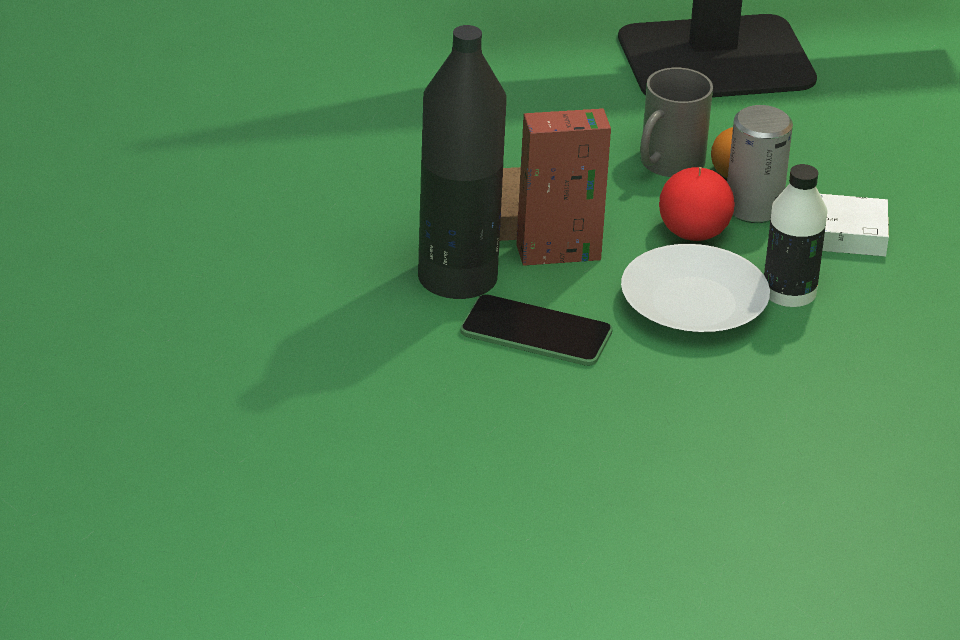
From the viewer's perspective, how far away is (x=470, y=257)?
3124 mm

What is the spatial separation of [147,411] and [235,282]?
241mm

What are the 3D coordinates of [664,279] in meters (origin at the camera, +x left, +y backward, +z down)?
(-0.203, -3.189, -0.045)

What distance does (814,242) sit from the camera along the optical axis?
3120mm

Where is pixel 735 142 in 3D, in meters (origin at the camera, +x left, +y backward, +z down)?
(-0.286, -3.246, -0.199)

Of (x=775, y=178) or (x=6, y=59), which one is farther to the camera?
(x=6, y=59)

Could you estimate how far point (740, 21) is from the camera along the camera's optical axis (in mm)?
3629

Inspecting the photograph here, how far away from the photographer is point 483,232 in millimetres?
3111

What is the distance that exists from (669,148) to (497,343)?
388 mm

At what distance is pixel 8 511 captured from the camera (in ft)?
9.34

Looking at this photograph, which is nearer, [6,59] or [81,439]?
[81,439]

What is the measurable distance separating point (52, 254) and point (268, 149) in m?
0.32

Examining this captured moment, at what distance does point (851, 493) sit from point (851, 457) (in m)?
0.06

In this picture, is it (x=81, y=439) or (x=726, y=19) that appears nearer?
(x=81, y=439)

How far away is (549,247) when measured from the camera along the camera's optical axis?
125.96 inches

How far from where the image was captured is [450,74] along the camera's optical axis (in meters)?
3.01

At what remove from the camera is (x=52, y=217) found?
3250 mm
